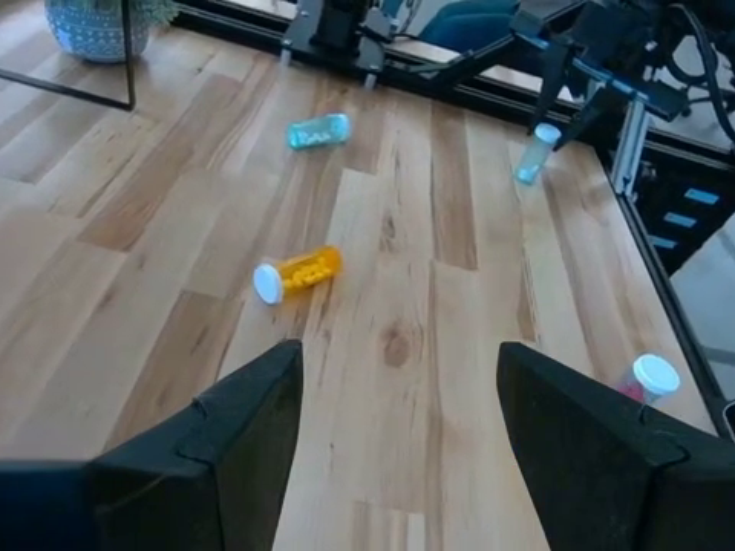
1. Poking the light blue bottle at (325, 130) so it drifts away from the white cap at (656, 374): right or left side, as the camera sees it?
Right.
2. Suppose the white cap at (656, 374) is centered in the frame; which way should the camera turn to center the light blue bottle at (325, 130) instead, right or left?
Left.
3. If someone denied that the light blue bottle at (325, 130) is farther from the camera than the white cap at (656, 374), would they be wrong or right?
Wrong.
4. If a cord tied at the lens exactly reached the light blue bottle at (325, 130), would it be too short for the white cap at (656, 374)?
No.
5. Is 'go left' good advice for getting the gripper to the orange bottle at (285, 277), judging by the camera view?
Yes.
